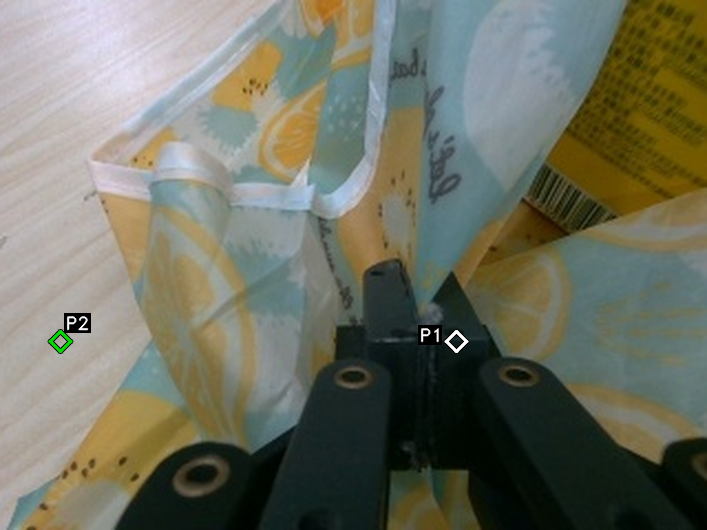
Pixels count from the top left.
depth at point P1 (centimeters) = 7.6
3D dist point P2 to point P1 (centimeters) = 13.0
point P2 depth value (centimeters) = 15.0
